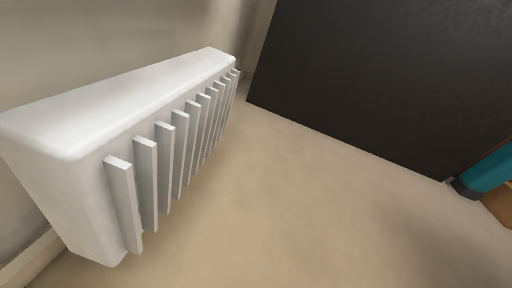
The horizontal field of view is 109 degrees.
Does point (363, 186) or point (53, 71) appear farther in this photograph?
point (363, 186)

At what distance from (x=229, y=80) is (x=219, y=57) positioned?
0.481 feet

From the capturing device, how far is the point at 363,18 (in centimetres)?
142.4

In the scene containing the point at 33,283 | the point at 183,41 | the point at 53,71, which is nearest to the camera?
the point at 53,71

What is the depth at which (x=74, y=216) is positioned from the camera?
1.392 feet

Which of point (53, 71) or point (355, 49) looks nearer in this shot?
point (53, 71)

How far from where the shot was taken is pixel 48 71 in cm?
52.4

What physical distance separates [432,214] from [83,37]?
2.429 metres

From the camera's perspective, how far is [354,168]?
171.5 centimetres

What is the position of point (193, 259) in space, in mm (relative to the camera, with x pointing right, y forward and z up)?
(-262, 779, -485)

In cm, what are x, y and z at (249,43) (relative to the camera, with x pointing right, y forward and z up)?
(-8.5, 242.7, 131.3)

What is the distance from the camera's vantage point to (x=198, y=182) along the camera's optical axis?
3.509 ft

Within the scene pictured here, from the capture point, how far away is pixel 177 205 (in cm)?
93.0

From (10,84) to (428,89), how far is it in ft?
7.850

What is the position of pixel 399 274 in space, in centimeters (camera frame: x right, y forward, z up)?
(80.0, 103.5, -72.8)

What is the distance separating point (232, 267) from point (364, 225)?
0.921m

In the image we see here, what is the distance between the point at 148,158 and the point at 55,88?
1.342 ft

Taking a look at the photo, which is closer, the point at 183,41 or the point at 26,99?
the point at 26,99

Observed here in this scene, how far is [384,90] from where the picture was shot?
166.8 cm

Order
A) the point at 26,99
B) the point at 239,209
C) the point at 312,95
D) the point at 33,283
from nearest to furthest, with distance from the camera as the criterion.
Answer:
the point at 26,99 < the point at 33,283 < the point at 239,209 < the point at 312,95

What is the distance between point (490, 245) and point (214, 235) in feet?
7.242

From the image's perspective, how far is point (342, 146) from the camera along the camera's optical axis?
196.6cm

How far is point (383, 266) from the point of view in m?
1.041
